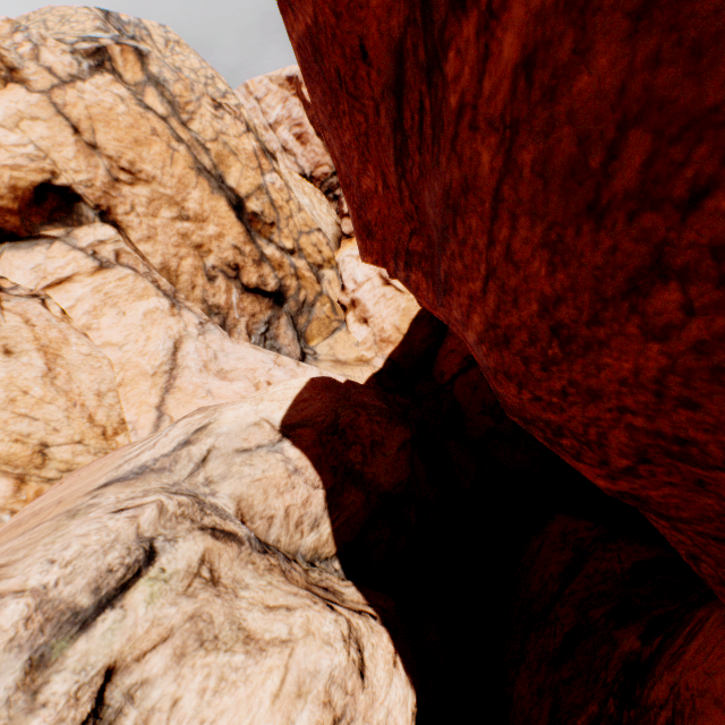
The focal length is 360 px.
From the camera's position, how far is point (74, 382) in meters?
10.0

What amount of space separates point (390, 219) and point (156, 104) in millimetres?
19774

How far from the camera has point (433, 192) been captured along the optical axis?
8.07 ft

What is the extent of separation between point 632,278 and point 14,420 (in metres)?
11.7

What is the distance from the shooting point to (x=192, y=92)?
18.5 meters

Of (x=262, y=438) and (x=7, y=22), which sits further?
(x=7, y=22)

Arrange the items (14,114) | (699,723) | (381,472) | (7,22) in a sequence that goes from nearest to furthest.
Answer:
(699,723) → (381,472) → (14,114) → (7,22)

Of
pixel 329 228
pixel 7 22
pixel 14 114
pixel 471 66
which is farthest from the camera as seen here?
pixel 329 228

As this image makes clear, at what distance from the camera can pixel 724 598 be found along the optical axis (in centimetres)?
389

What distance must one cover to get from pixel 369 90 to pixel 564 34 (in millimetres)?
1695

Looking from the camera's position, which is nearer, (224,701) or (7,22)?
(224,701)

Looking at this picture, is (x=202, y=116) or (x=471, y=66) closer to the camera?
(x=471, y=66)

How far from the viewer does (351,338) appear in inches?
923

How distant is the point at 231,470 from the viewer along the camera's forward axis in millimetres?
6277

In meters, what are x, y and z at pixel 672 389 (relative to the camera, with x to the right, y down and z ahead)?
(1.31, 0.11, 1.54)

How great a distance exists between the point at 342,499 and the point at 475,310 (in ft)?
19.4

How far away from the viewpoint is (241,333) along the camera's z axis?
1898cm

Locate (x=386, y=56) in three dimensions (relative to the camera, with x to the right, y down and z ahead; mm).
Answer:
(157, -1981, 2344)

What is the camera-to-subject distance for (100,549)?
4324 millimetres

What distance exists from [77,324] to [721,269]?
15.0 m

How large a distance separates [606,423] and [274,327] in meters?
20.1

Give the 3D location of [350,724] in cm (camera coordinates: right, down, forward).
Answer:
(-15, 456, 457)

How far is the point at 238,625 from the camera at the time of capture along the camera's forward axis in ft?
15.0
